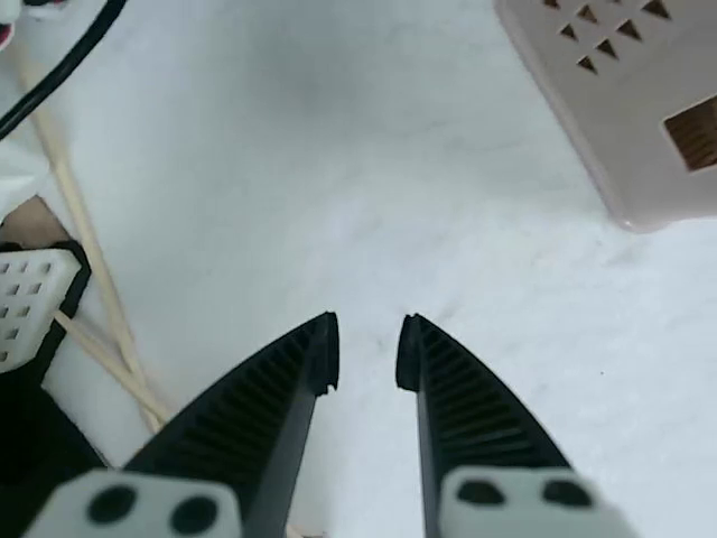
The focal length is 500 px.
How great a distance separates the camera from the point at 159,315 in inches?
9.13

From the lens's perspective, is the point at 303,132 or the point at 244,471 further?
the point at 303,132

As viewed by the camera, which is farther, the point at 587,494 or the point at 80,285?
the point at 80,285

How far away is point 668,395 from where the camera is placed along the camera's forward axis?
251 millimetres

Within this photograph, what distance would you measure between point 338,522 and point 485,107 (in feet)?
0.689

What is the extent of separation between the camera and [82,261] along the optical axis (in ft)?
0.749

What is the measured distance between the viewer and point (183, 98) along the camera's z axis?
236 mm

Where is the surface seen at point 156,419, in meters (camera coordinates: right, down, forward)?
(-0.097, 0.068, 0.230)

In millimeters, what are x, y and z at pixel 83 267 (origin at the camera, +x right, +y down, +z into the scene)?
(-129, -1, 228)

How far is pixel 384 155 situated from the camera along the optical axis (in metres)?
0.242

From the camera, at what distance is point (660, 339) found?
0.825 ft

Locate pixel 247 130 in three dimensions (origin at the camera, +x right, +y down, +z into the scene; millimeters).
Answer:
(-58, -65, 237)

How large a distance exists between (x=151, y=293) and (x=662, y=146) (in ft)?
0.745

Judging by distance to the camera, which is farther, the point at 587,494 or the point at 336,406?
the point at 336,406

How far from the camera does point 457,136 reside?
0.246m

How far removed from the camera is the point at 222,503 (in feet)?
0.239

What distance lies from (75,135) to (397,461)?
0.211 m

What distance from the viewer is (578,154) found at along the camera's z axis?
0.250 meters

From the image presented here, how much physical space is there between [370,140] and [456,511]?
0.196 metres

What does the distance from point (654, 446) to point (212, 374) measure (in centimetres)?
21.7

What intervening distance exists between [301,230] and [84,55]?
0.127 meters
